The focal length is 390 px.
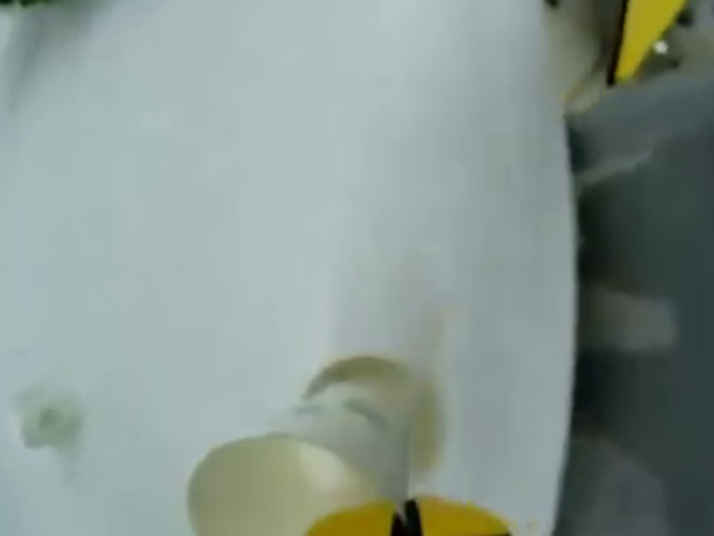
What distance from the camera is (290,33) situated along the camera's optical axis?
31.2 cm

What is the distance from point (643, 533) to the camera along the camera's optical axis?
18.6 centimetres

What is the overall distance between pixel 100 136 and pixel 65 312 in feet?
0.609

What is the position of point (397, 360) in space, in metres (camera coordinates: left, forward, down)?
(-0.029, 0.272, 0.066)

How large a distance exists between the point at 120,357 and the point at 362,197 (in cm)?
25.8

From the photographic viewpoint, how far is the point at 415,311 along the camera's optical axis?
274mm

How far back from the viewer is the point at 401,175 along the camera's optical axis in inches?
11.22

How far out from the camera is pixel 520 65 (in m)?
0.281

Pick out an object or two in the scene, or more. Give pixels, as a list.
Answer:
- green logo (364, 410)

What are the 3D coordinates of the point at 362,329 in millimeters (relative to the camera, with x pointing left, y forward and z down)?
(-4, 278, 44)

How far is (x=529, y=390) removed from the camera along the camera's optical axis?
0.257 metres

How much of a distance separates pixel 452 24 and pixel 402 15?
0.145 feet

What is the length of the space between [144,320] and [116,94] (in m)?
0.252

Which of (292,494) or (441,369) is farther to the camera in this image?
(441,369)

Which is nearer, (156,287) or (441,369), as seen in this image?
(441,369)

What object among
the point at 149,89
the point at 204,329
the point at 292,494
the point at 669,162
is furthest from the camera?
the point at 149,89

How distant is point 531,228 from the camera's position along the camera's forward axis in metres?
0.268

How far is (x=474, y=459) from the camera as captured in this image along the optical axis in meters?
0.258
